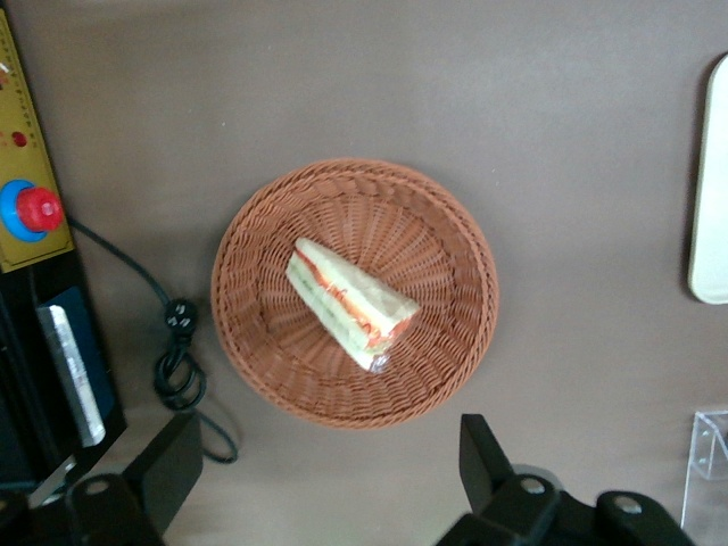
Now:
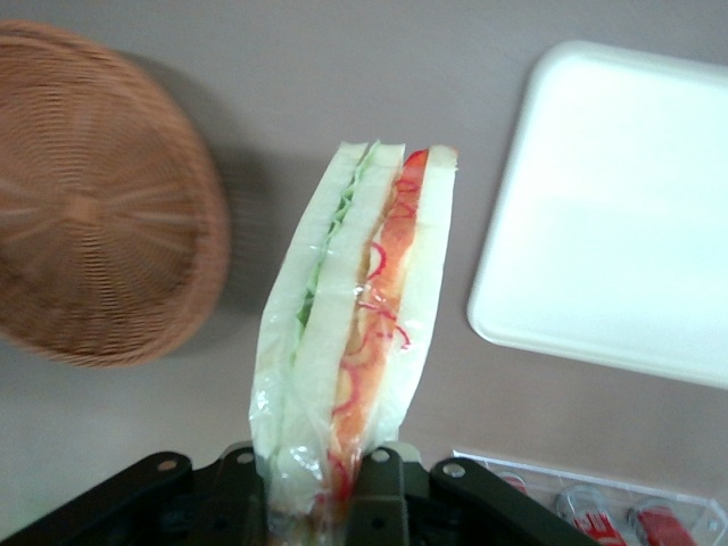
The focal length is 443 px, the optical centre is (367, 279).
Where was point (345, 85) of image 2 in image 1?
[552, 133]
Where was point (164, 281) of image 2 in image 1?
[431, 334]
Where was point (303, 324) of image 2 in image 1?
out of view
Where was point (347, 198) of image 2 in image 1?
out of view
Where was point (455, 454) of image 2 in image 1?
[700, 416]
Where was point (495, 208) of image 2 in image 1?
[694, 193]
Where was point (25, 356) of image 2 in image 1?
[304, 436]
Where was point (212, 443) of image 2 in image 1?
hidden
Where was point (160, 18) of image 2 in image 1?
[397, 126]
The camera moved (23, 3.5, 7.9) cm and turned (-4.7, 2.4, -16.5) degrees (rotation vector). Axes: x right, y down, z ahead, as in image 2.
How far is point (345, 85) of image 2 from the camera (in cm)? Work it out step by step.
Same point in image 1: (552, 133)
Lens distortion: small
Corrected for the turn = (552, 133) rotated by (4.7, -2.4, 16.5) degrees = (574, 152)
Parallax in x = 574 - 345 = 229 px
Pixels from centre = 574 - 367 = 207 px
Depth = (focal length * move right - pixels from centre * move ahead) / parallax = (443 * 23 - 207 * 7.9) / 229 = (10189 - 1635.3) / 229 = 8553.7 / 229 = 37.4 cm
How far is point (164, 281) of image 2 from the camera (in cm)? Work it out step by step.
Same point in image 1: (431, 334)
Lens distortion: small
Corrected for the turn = (431, 334) rotated by (4.7, -2.4, 16.5) degrees = (399, 311)
Parallax in x = 399 - 164 = 235 px
Pixels from centre = 399 - 367 = 32 px
Depth = (focal length * move right - pixels from centre * move ahead) / parallax = (443 * 23 - 32 * 7.9) / 235 = (10189 - 252.8) / 235 = 9936.2 / 235 = 42.3 cm
